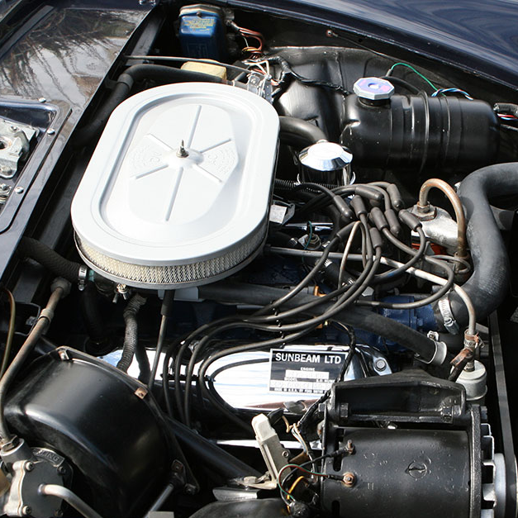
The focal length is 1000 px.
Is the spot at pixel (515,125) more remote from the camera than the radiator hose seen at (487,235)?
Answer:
yep
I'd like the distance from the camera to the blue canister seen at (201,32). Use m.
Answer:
1.776
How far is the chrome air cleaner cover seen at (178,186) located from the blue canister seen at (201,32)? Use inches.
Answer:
22.0
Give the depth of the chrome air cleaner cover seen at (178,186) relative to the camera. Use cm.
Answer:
131.7
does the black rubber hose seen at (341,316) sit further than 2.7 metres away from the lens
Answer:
nope
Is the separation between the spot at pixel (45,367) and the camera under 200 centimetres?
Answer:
yep
